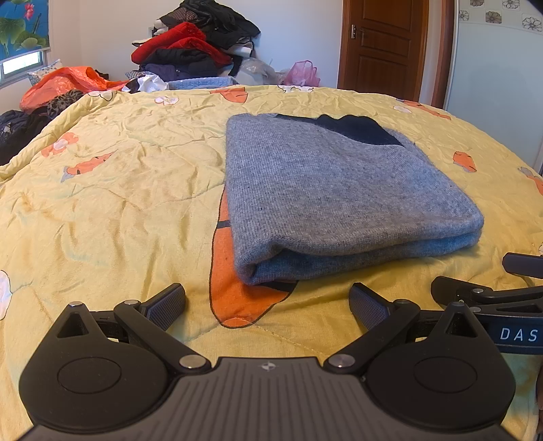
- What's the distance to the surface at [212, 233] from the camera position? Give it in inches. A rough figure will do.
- 7 in
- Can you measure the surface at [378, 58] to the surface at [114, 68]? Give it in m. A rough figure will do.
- 2.60 m
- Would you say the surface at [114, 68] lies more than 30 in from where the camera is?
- yes
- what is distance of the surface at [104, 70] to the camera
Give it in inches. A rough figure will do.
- 73 in
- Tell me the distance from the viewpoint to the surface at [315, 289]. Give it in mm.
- 150 mm
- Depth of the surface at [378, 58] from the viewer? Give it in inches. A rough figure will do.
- 72 in
